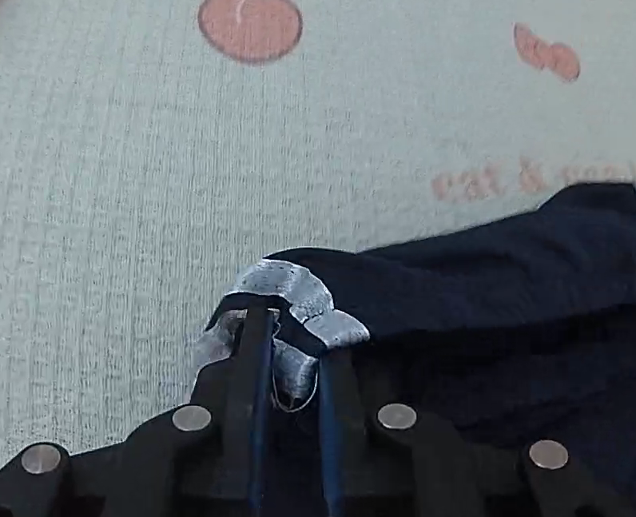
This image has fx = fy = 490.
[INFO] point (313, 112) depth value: 22.5 cm
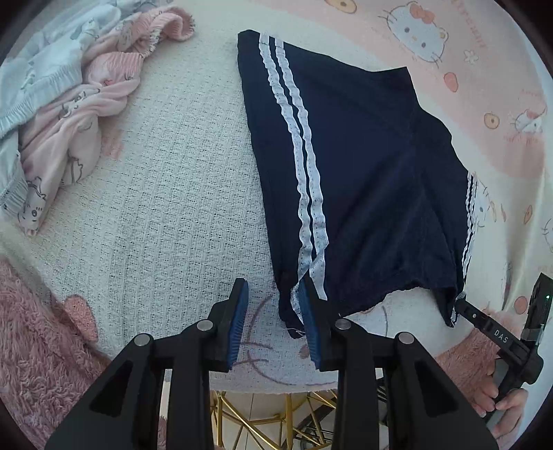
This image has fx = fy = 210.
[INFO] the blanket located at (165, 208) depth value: 12.2 cm
